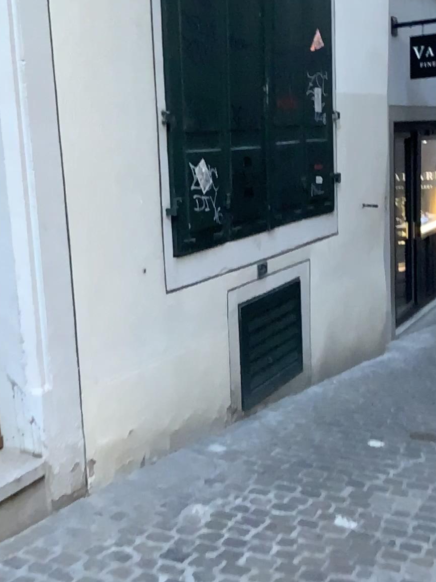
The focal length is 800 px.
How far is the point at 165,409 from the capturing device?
12.6ft

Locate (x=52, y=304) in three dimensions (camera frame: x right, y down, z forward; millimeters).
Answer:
(-634, 48, 3074)

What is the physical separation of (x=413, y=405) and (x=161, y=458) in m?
1.88

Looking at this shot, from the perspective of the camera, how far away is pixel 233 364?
14.6ft

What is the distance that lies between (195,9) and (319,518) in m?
2.37

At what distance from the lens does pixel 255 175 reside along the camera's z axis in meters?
4.51

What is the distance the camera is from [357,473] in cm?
376

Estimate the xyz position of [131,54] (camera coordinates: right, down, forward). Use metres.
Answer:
(-0.37, -1.01, 3.40)

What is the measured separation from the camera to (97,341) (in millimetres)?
3334

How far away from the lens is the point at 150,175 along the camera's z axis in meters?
3.59

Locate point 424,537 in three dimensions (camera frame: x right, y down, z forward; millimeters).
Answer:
(791, 940, 3092)

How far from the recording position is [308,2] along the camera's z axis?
494 centimetres

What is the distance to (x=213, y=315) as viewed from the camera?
166 inches

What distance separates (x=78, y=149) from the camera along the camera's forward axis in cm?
314
